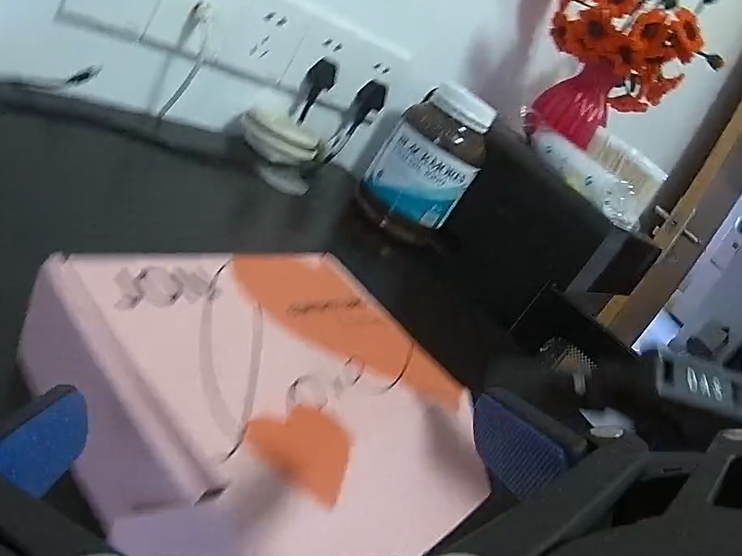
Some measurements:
Before I pick it up, is the bottle wider than 200 mm?
=> no
Guess the length of the bottle. Answer in millimetres. Digits only.
=> 163
Which is nearer to the camera, would you say: the bottle or the pink cardboard box?
=> pink cardboard box
